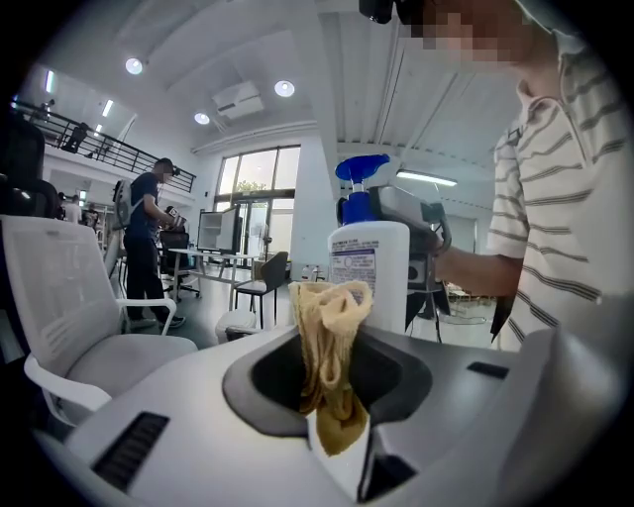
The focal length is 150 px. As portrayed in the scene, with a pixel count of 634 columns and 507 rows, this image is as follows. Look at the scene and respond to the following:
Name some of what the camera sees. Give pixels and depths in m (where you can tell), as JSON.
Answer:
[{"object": "dispenser", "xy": [369, 258], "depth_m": 0.095}, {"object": "white chair", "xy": [74, 316]}, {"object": "cloth", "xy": [332, 357], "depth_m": 0.081}]

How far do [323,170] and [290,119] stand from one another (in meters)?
2.105

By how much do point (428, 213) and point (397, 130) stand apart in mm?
2435

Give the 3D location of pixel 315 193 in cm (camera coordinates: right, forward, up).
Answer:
(-10.9, 413.0, 166.8)

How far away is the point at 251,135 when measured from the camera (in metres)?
3.922

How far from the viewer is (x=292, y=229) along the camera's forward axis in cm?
423.5

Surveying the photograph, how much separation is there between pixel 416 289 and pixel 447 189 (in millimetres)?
4221

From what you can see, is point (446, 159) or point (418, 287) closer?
point (418, 287)

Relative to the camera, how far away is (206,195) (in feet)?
15.201

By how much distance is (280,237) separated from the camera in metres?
4.534

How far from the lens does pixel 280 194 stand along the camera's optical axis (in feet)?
14.778

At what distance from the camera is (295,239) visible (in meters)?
4.223

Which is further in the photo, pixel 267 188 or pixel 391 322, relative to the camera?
pixel 267 188

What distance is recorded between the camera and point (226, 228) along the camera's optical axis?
4.263 feet

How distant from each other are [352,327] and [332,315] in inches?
0.53

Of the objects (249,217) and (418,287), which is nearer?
(418,287)

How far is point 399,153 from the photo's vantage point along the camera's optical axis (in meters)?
1.963

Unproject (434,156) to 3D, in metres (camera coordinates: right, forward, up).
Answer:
(1.961, 1.927, 1.619)
